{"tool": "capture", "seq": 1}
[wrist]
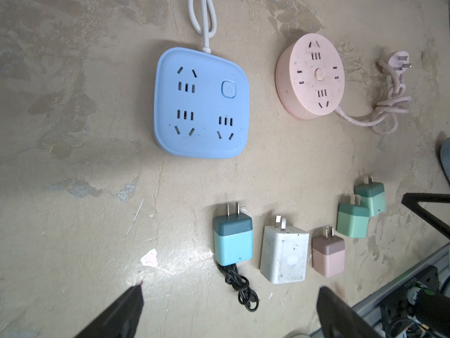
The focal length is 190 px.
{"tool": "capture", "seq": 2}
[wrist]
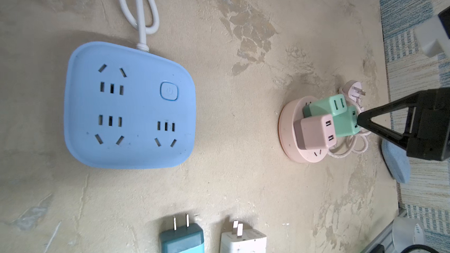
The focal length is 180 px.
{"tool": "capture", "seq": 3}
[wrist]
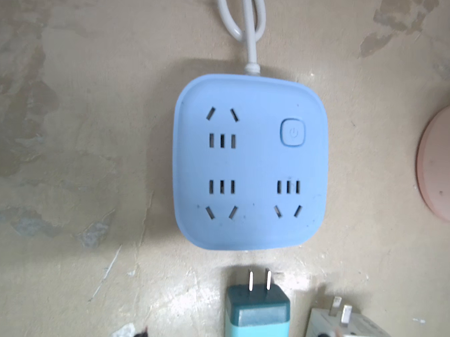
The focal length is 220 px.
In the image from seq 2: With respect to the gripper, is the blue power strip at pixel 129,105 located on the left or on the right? Left.
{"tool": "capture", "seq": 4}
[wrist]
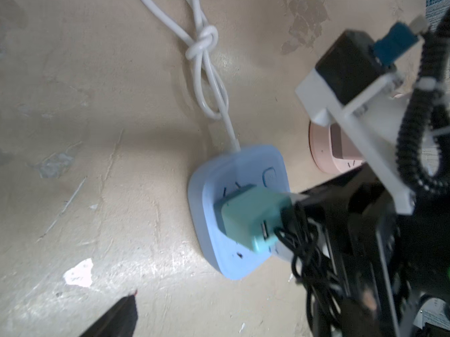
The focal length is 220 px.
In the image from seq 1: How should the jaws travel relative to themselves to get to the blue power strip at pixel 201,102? 28 mm to the left; 56 mm up; 118 mm forward.
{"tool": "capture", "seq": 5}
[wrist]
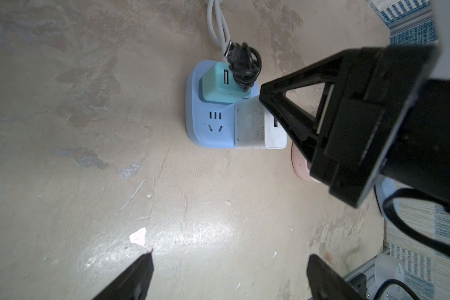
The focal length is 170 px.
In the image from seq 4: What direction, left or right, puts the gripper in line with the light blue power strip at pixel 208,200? Left.
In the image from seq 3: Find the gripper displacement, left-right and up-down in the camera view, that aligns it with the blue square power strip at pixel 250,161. 8 mm to the right; 45 mm up.
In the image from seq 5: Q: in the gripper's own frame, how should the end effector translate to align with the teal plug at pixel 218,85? 13 mm to the left; 63 mm up.
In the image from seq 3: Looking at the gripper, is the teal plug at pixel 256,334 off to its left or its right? Right.
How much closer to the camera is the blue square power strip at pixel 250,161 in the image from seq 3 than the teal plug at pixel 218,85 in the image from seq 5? 37 mm.
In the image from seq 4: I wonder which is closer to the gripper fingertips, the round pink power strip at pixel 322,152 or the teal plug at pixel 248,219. The teal plug.
